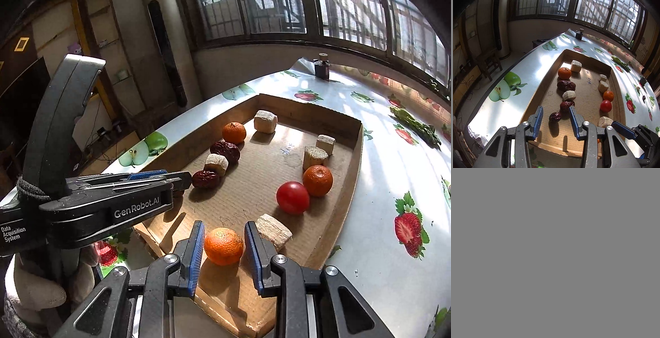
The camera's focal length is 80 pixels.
Is the shallow cardboard tray seen at <535, 93> further back in the scene than the dark jar seen at <579, 34>?
Answer: no
If you measured straight from the shallow cardboard tray seen at <535, 93> to the small dark red date seen at <555, 117> with a ruler, what would you get? Measure in mm. Roughly is fine. Digits only.
Answer: 53
Please identify which of the small dark red date seen at <555, 117> and the shiny fruit-print cloth seen at <511, 82> is nearest the camera.
Answer: small dark red date
